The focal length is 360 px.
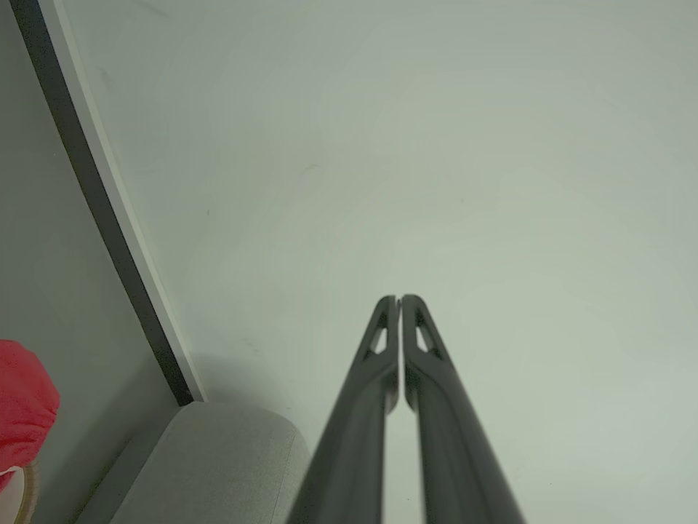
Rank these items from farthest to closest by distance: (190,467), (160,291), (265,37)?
(160,291), (190,467), (265,37)

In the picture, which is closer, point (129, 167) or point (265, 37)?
point (265, 37)

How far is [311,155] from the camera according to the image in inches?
21.92

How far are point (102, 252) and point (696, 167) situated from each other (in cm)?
98.7

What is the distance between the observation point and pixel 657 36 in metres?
0.420

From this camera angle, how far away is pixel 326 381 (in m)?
0.790

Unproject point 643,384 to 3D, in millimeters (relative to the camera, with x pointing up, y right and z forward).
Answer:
(-269, 647, 689)

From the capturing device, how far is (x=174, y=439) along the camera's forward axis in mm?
626

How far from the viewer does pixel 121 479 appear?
1.906 ft

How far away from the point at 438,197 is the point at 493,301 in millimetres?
235

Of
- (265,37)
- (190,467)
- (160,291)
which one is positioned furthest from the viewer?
(160,291)

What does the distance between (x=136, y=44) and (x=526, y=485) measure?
1.274 metres

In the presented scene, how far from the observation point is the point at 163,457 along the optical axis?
596mm

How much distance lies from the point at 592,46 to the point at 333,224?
44.6cm

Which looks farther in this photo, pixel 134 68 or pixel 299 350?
pixel 299 350

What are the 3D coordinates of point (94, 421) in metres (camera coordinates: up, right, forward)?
(-0.272, -0.434, 0.632)

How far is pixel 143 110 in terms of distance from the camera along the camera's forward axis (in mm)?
555

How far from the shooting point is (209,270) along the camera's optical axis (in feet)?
2.227

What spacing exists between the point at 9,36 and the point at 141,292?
0.419 meters

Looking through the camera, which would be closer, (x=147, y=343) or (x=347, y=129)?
(x=347, y=129)

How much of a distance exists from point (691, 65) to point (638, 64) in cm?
7.5

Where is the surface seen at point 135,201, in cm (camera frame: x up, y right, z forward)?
(9.9, -35.1, 62.9)

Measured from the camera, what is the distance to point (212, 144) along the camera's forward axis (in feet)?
1.859
